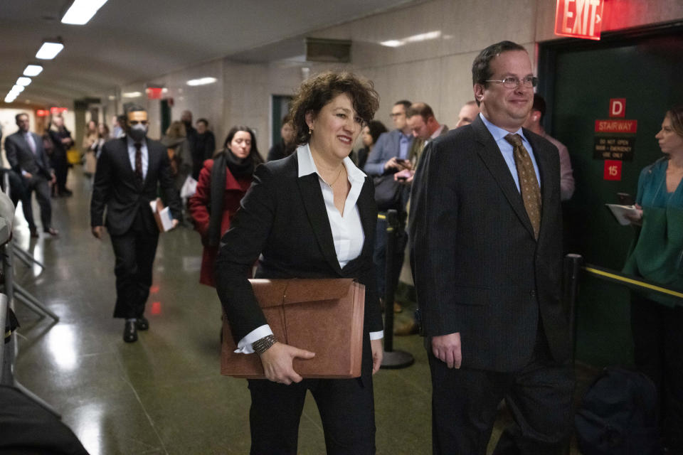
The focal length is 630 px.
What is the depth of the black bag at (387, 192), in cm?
568.4
